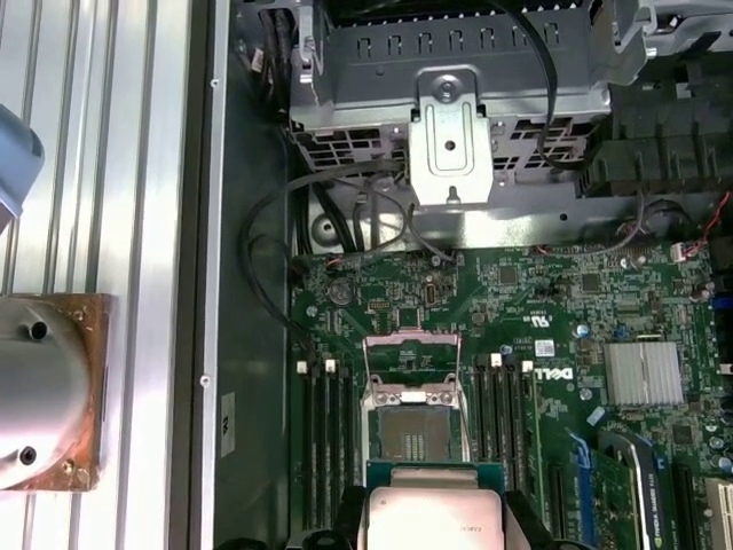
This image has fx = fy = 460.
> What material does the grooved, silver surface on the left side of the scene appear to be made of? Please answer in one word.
Metal
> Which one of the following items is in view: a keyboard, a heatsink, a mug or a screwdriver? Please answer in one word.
Heatsink
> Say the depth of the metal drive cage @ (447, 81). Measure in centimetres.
27.6 centimetres
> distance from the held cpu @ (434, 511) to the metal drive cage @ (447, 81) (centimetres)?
23.6 centimetres
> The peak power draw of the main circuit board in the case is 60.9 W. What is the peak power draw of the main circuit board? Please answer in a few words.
60.9 W
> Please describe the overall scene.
The photo looks down into an open computer case containing a green Dell motherboard with an open processor socket and memory slots on both sides of it. A processor is held at the bottom of the view, just below the socket. A metal drive cage and loose cables are at the top, and a grooved metal surface lies to the left of the case.
